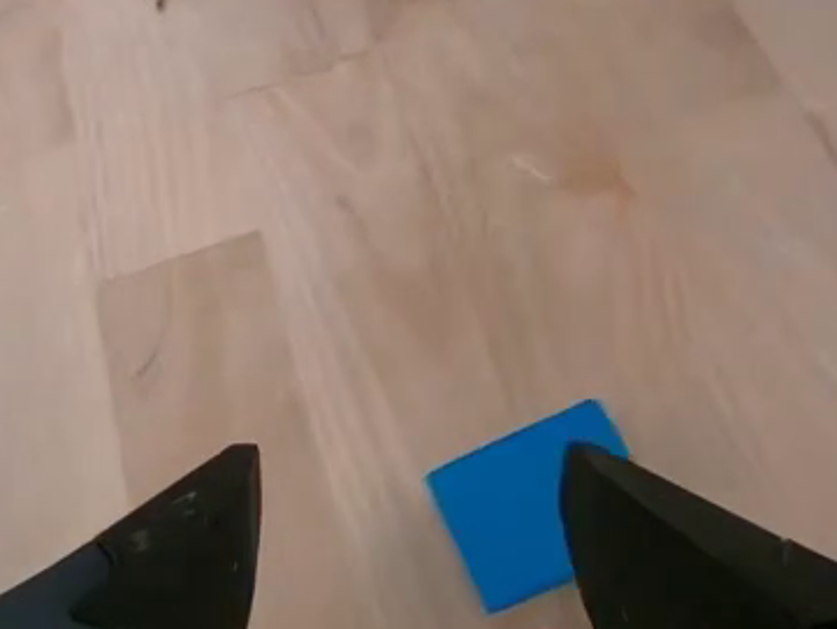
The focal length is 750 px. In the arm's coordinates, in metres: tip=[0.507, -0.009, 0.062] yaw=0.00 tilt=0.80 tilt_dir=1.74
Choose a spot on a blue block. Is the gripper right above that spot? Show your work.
Blue block: at (532, 532)
Where the gripper would land: (432, 561)
Gap right in the picture ~ 0.019 m
Gap up in the picture ~ 0.001 m
Picture right, in the arm's axes = (cos(yaw), sin(yaw)) = (cos(0.00), sin(0.00)) = (1.000, 0.000)
Picture up, in the arm's axes = (-sin(yaw), cos(yaw)) = (0.000, 1.000)
Move = gap right * picture right + gap up * picture up = 0.019 * (1.000, 0.000) + 0.001 * (0.000, 1.000) = (0.019, 0.001) m
New position = tip + move = (0.507, -0.009) + (0.019, 0.001) = (0.526, -0.008) m
Length of the move = sqrt(0.019**2 + 0.001**2) = 0.019 m
Lined up (within 0.02 m)? 0.019 < 0.02, so yes
